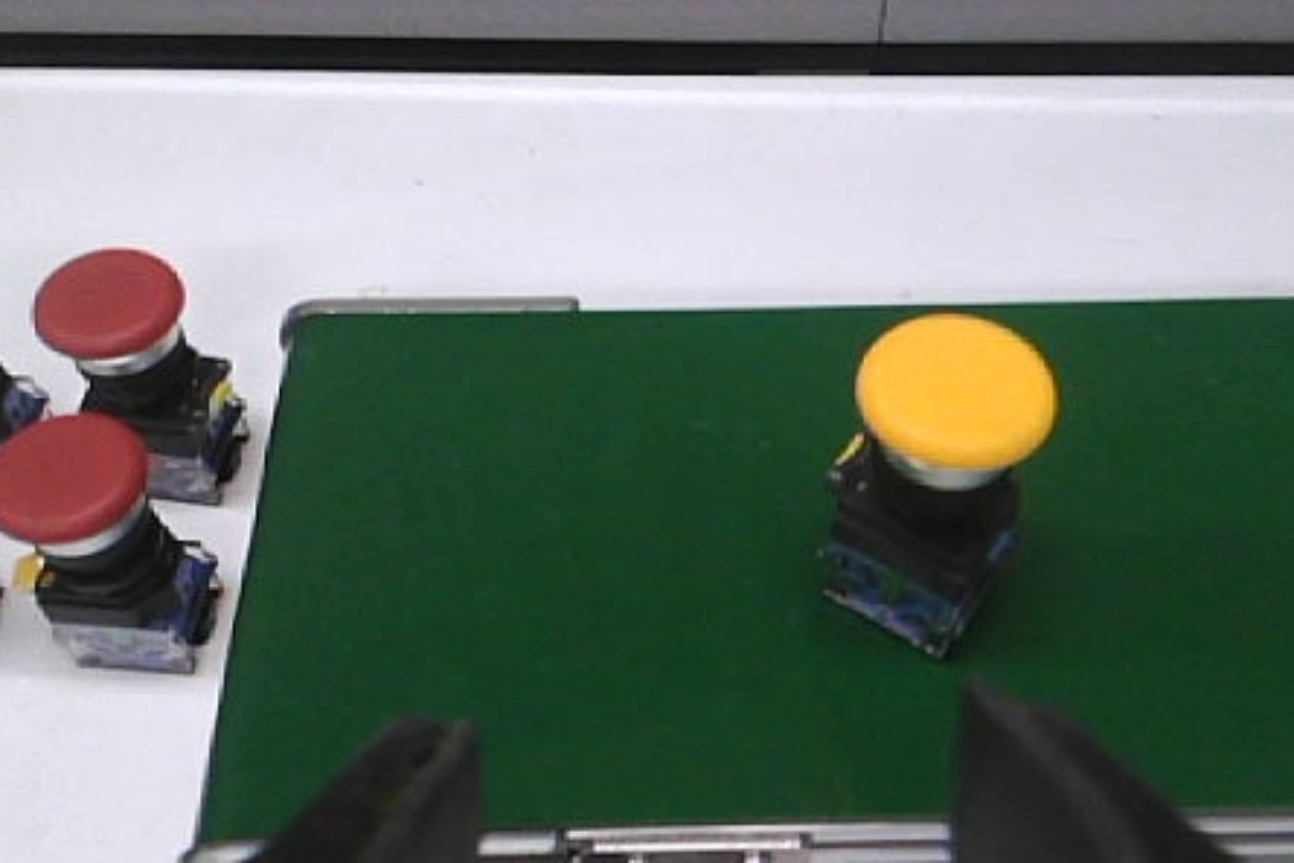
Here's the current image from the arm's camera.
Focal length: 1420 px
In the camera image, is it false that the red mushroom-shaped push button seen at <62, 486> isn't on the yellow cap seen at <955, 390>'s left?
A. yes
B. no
A
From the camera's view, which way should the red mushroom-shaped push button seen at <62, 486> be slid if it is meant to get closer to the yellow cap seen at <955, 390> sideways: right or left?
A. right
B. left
A
